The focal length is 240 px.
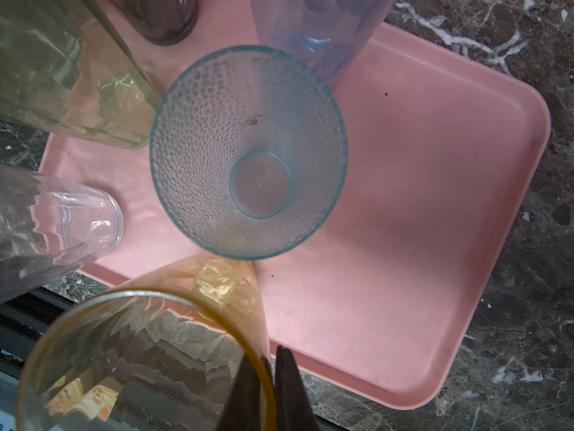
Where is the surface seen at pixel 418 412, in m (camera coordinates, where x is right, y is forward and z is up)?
(0.119, 0.228, -0.168)

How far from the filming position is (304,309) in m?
0.21

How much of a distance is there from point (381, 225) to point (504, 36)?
7.04 inches

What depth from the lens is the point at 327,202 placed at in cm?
9.9

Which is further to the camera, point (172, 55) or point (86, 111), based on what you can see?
point (172, 55)

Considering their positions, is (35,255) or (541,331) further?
(541,331)

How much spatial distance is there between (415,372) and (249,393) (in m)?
0.21

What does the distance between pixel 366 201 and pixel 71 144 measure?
0.864 ft

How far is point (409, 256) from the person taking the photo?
0.22 metres

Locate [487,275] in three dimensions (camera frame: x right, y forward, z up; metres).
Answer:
(0.163, 0.214, -0.046)

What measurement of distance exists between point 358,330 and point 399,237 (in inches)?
3.32

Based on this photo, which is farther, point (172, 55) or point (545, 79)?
point (545, 79)

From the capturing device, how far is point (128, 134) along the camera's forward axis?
172mm

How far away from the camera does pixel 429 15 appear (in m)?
0.22

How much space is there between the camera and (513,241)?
0.755 feet

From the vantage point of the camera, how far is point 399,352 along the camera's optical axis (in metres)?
0.22

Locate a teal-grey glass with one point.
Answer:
(247,149)

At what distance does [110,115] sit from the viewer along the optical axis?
0.468 feet
